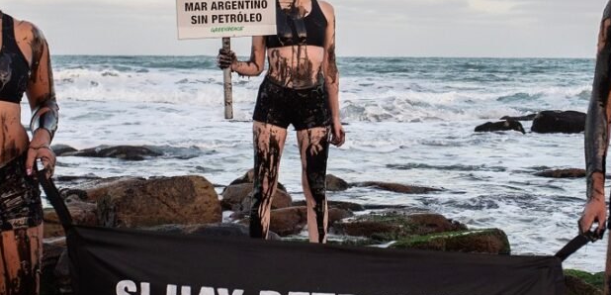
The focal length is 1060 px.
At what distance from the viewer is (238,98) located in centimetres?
3942

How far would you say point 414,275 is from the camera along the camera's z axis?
166 inches

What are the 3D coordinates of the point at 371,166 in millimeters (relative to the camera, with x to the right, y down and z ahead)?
(1340, 391, 21640)

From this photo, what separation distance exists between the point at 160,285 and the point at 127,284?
0.14 metres

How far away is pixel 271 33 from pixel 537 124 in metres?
24.2

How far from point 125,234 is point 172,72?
155 feet

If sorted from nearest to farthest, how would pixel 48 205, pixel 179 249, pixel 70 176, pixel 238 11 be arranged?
pixel 179 249, pixel 238 11, pixel 48 205, pixel 70 176

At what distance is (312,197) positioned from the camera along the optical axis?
7.80 m

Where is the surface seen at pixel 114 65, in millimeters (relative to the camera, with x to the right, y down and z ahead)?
(-10583, -4508, 58197)

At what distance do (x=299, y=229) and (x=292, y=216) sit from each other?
18 centimetres

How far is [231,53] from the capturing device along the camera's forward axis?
25.0 feet

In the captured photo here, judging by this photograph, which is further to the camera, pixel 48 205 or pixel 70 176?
pixel 70 176

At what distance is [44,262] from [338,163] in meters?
13.2

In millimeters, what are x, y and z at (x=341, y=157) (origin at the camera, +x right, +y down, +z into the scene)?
(788, 225, 23188)

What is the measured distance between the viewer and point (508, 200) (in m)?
16.9

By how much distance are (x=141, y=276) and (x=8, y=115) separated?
922 mm

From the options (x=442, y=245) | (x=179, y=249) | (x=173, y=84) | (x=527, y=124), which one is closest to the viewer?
(x=179, y=249)

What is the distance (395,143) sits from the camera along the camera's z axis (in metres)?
26.8

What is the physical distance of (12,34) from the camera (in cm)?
455

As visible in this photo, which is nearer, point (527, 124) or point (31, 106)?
point (31, 106)

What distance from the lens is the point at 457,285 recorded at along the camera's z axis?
4226mm

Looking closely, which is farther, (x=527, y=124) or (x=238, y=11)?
(x=527, y=124)

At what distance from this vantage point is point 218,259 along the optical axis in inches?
167
